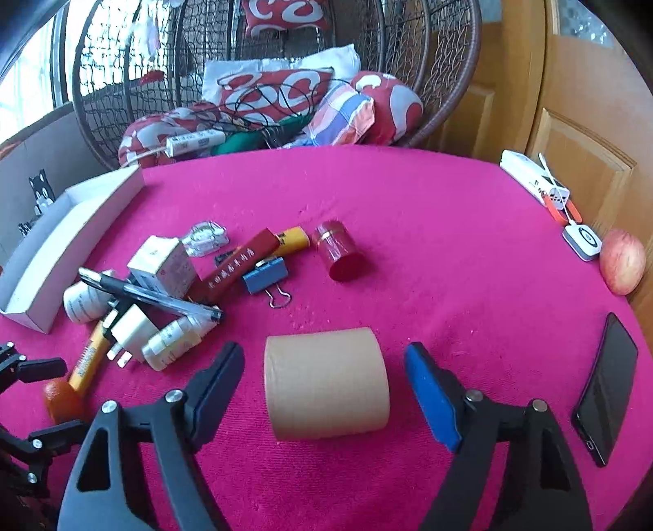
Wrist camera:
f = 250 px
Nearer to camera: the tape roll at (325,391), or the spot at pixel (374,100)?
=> tape roll at (325,391)
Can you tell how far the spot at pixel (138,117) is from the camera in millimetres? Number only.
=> 485
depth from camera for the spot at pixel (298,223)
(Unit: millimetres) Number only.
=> 237
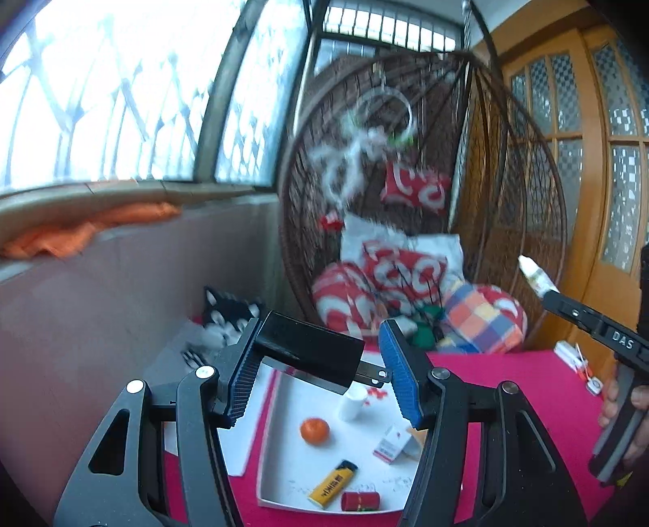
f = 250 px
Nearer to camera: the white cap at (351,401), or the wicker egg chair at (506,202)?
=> white cap
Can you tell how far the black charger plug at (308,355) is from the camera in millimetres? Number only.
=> 94
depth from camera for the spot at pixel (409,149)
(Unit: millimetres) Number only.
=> 967
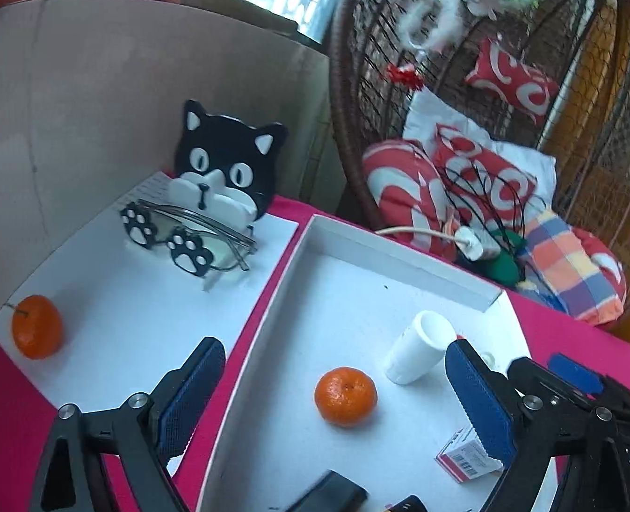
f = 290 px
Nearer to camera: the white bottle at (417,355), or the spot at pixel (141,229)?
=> white bottle at (417,355)
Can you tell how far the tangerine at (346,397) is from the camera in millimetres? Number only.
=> 159
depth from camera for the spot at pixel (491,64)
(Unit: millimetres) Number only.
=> 606
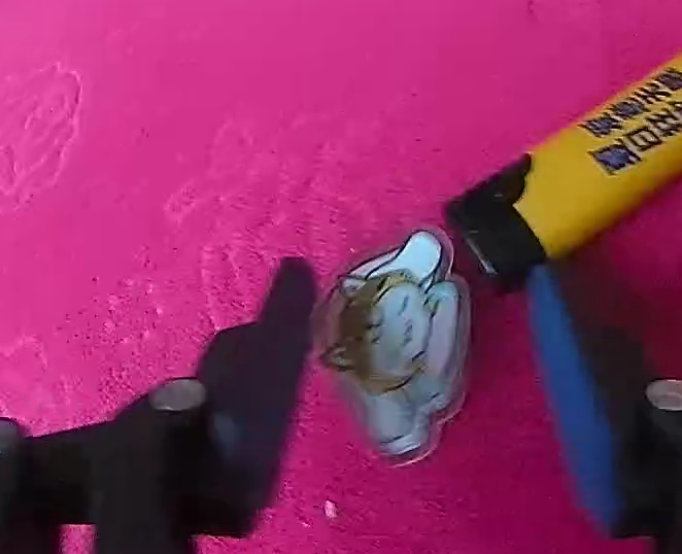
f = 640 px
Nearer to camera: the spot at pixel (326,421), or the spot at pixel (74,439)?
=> spot at pixel (74,439)
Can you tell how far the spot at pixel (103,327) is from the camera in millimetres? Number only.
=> 153
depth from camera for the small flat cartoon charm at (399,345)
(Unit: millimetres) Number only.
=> 112
